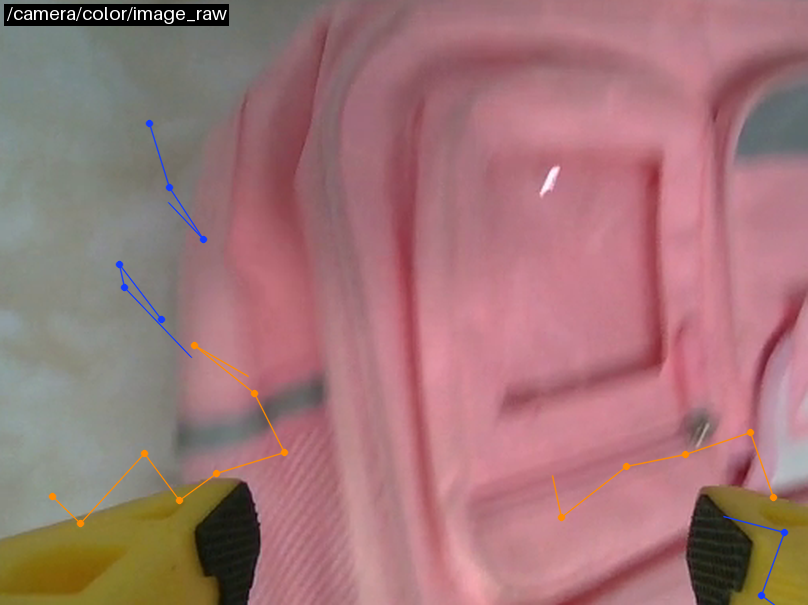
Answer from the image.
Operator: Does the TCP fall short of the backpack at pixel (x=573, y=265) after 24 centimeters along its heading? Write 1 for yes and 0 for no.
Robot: 0
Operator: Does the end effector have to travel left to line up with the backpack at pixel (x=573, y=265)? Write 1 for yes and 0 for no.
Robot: 0
